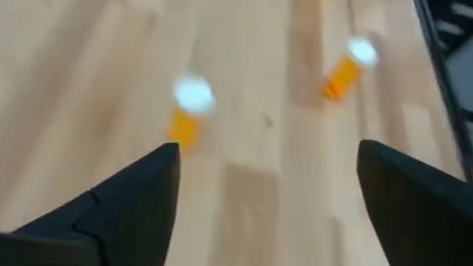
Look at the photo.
If this photo were mirrored top-to-bottom, would the orange bottle located at (360, 59) appear on the left or right of the white cap located at (195, 98)?
=> right
True or false: from the camera, it is false that the orange bottle located at (360, 59) is left of the white cap located at (195, 98)?
=> true
